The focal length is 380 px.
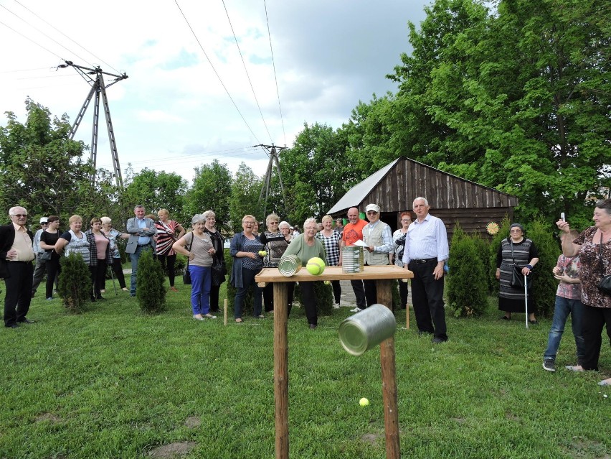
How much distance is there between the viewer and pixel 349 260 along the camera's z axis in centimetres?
259

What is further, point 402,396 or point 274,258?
point 274,258

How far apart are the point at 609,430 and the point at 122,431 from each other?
3901mm

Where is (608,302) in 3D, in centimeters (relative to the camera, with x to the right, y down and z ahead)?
(301, 72, 375)

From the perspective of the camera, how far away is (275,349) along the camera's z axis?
2455mm

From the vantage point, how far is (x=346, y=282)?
496 inches

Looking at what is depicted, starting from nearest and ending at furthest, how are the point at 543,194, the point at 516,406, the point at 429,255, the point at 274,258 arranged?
the point at 516,406
the point at 429,255
the point at 274,258
the point at 543,194

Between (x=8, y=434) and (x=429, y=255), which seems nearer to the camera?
(x=8, y=434)

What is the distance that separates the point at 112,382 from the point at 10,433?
104 cm

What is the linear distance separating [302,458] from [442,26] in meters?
24.2

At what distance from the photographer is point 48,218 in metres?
8.27

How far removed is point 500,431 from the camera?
2980mm

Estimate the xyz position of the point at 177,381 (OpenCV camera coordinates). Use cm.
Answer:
(-136, 162, 402)

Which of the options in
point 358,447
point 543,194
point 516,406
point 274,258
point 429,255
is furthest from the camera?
point 543,194

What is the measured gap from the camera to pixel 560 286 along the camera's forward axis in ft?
14.4

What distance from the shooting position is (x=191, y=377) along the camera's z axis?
162 inches

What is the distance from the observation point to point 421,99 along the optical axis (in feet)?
66.4

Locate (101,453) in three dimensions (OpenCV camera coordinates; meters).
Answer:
(-1.49, 1.64, 2.76)

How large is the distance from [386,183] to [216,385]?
13.9 meters

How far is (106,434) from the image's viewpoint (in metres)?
2.99

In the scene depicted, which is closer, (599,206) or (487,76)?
(599,206)

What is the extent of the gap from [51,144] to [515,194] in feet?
58.0

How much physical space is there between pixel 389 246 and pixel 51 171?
11432 millimetres
